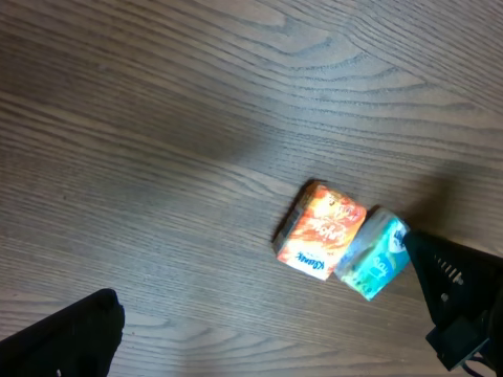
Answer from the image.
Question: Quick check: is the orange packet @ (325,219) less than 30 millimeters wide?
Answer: no

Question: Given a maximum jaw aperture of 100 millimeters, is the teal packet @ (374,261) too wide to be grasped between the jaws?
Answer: no

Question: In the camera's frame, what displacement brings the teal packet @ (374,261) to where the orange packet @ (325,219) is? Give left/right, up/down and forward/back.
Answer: left: 46 millimeters, up: 39 millimeters, back: 18 millimeters

